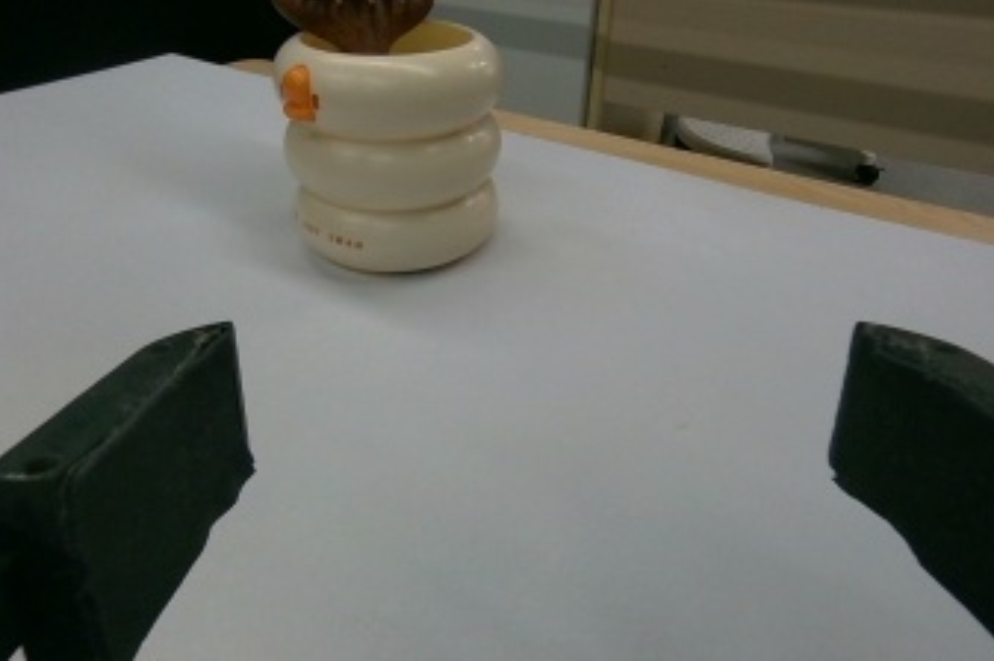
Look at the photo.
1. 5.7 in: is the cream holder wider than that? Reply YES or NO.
NO
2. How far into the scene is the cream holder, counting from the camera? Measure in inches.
Roughly 10.5 in.
